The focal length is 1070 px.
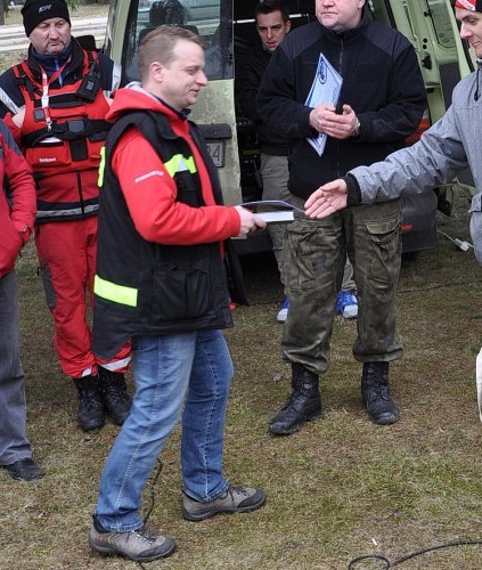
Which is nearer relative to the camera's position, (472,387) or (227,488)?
(227,488)

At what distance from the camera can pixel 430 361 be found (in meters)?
5.73

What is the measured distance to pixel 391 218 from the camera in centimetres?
481

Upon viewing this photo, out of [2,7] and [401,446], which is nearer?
[401,446]

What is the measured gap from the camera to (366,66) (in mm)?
4729

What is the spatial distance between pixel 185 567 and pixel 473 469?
1316 millimetres

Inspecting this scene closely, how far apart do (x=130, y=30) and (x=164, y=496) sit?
338cm

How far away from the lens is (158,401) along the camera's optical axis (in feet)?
12.4

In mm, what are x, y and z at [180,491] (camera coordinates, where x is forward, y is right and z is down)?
(4459, -251, 860)

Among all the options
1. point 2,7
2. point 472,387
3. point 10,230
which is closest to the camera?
point 10,230

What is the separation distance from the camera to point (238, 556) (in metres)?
3.88

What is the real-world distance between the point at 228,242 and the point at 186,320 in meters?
0.43

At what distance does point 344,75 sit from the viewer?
4749 mm

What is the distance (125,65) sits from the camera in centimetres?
667

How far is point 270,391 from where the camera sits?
218 inches

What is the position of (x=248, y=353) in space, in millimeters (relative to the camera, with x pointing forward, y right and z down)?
(6159, 46, 397)

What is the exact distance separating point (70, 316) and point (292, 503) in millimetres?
1510

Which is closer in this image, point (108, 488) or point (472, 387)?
point (108, 488)

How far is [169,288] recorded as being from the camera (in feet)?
12.1

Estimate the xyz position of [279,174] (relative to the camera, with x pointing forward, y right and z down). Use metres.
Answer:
(6.27, 0.23, -0.64)

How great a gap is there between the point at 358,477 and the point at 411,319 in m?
2.19

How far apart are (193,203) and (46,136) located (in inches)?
54.3

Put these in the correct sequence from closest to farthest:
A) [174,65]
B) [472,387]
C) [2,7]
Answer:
[174,65] → [472,387] → [2,7]
